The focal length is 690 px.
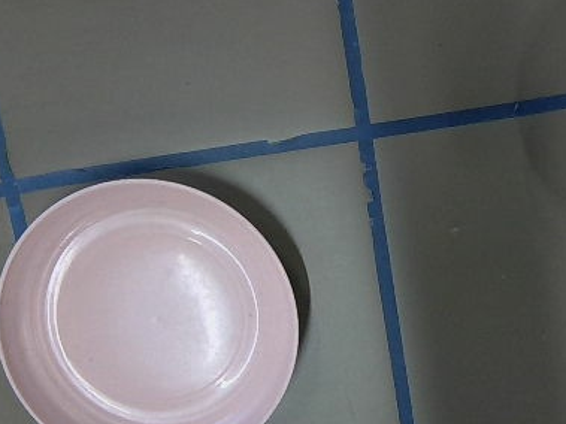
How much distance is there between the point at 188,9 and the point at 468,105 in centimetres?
19.4

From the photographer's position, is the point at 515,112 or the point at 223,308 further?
the point at 223,308

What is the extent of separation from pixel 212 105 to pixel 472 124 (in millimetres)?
174

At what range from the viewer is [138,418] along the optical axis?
0.52 metres

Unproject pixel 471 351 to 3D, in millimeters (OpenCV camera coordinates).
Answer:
(132, 98, 475)

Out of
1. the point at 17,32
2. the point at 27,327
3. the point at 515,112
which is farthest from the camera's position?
the point at 27,327

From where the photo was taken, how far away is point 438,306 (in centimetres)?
47.3

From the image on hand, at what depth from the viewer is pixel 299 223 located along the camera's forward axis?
0.48 meters

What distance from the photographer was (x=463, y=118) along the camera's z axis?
0.45 meters

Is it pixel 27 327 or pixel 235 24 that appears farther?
pixel 27 327

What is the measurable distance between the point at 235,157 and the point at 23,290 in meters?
0.17

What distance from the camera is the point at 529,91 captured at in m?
0.44

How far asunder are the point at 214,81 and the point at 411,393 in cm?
25.6

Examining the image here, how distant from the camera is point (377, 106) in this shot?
455 mm

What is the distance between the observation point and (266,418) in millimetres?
488

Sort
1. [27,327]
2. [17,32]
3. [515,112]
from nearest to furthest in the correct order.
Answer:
[515,112] → [17,32] → [27,327]

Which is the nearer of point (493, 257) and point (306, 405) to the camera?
point (493, 257)

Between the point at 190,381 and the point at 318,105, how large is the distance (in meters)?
0.22

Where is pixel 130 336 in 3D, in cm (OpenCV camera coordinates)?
(-10.6, 8.8, 50.6)

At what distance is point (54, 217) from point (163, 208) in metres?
0.07

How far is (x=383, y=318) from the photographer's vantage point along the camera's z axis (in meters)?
0.48

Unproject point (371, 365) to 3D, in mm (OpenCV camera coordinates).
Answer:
(62, 108, 487)

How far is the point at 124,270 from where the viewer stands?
1.633 feet
